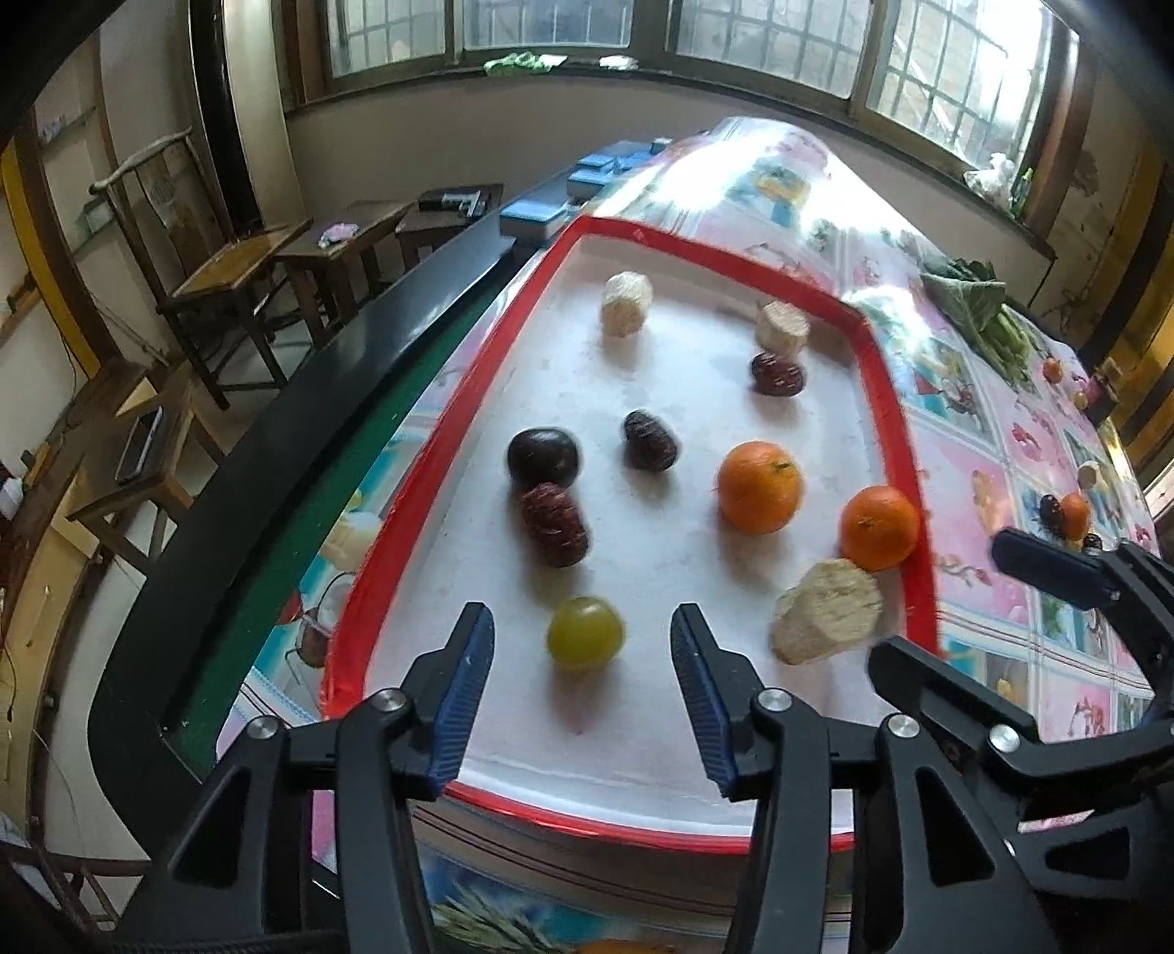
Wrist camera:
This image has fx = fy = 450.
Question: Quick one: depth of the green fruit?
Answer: 132 millimetres

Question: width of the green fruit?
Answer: 24 millimetres

